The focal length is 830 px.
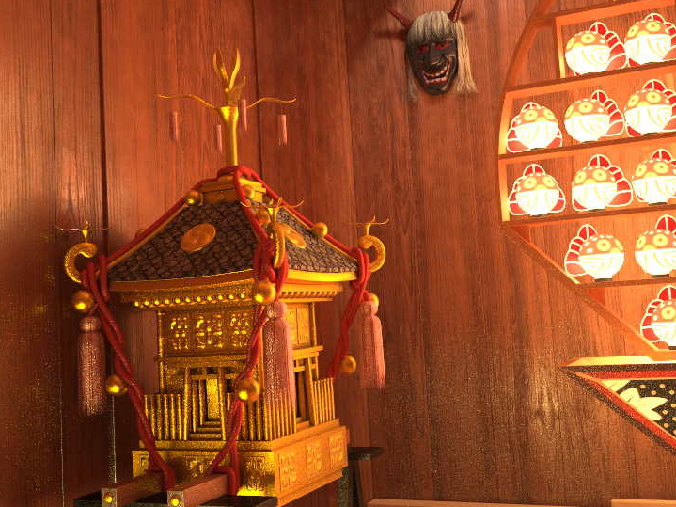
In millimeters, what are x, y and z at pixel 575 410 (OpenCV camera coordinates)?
(914, 602, 3195)

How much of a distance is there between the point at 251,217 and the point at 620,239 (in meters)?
1.78

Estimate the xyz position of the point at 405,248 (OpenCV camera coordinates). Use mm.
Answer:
(287, -21, 3513)

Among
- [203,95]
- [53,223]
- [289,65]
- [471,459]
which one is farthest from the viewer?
[471,459]

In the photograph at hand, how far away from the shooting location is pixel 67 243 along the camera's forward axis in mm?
2006

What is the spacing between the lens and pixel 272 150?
2.95 meters

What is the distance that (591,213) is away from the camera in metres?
2.59

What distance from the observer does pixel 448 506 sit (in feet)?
10.8

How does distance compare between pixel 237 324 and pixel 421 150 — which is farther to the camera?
pixel 421 150

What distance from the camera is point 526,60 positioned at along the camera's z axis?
3323 millimetres

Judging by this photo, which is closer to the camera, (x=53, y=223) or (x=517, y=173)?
(x=53, y=223)

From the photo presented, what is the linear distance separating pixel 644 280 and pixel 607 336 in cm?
68

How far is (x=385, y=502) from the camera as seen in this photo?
134 inches

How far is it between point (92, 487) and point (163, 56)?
1203mm

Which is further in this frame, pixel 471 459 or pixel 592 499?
pixel 471 459

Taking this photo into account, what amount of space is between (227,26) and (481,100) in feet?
3.81

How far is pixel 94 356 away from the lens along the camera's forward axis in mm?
1943

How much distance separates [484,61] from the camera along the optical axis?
3.40m

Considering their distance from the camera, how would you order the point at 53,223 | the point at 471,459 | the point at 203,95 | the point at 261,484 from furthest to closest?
1. the point at 471,459
2. the point at 203,95
3. the point at 53,223
4. the point at 261,484

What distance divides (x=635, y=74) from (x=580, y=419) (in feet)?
4.39

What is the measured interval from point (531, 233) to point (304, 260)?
5.22 ft

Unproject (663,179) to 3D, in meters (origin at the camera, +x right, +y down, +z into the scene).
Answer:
(0.99, -0.23, 2.50)

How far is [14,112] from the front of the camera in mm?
1887
